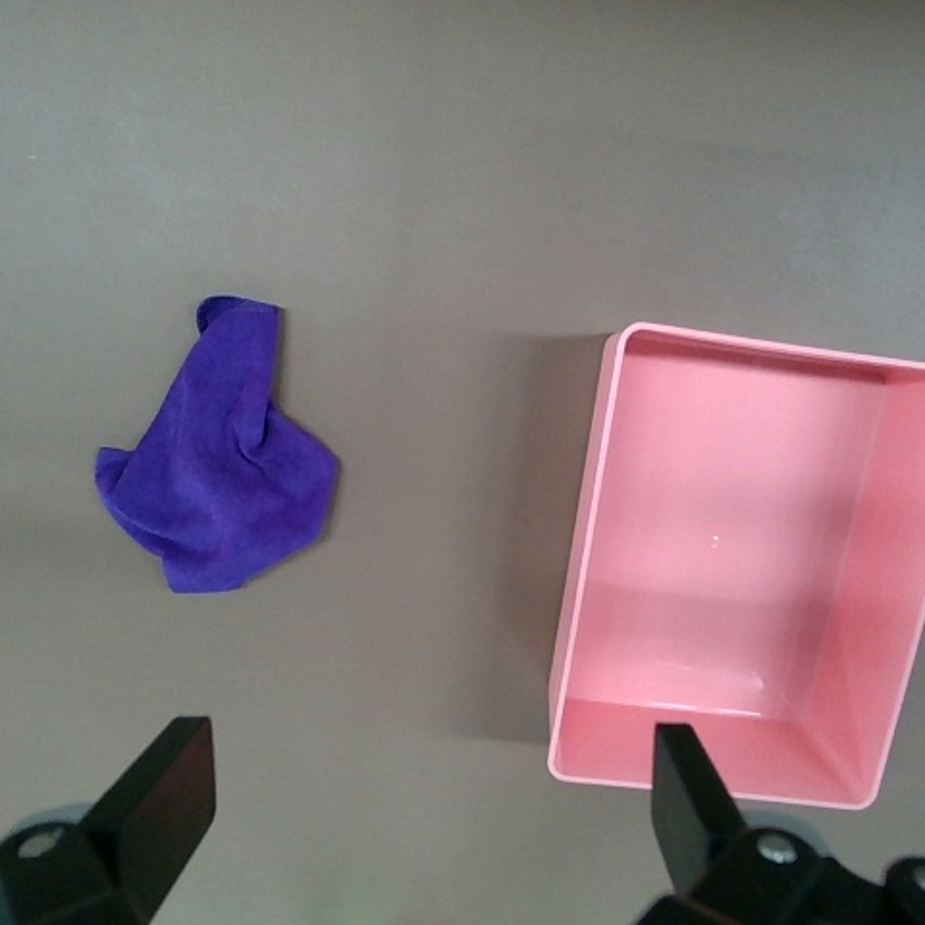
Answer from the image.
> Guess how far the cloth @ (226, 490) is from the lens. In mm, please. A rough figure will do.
553 millimeters
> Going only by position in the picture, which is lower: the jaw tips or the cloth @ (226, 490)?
the jaw tips
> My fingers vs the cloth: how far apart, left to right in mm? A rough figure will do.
left by 181 millimeters
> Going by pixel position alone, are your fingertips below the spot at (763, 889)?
no
